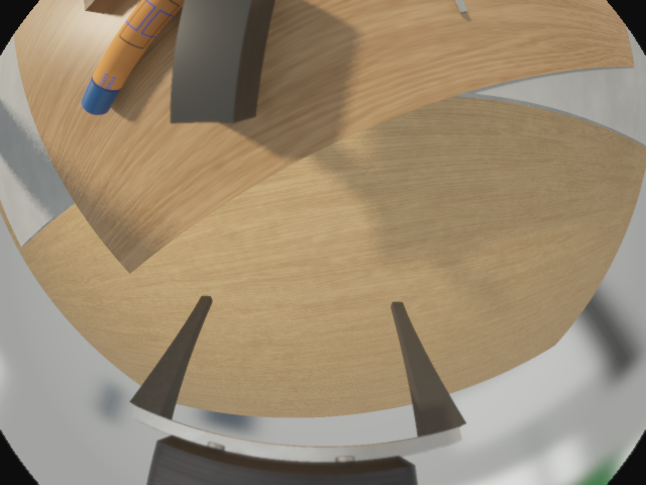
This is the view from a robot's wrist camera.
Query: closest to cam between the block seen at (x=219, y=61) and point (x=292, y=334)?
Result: the block seen at (x=219, y=61)
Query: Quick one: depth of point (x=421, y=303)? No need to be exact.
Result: about 5 feet
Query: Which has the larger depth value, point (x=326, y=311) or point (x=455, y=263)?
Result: point (x=326, y=311)
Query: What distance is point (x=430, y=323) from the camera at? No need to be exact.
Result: about 6 feet
